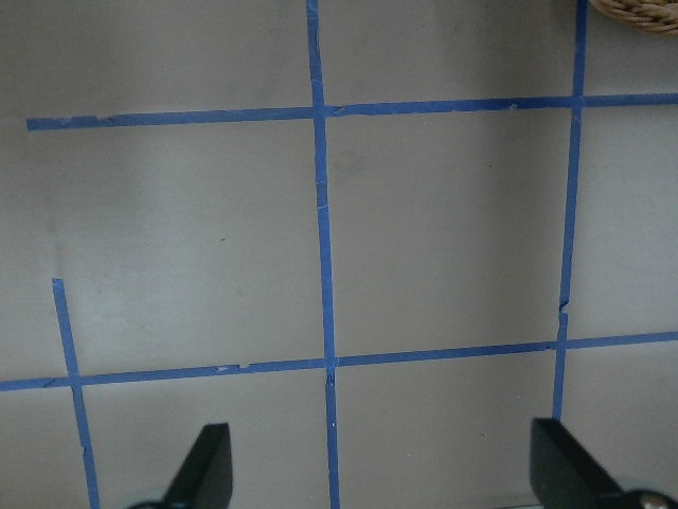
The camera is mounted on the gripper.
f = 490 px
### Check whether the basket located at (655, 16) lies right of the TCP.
Yes

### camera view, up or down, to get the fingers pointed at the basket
Go up to aim at the basket.

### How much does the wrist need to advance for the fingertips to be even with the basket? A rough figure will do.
The basket: 0.23 m.

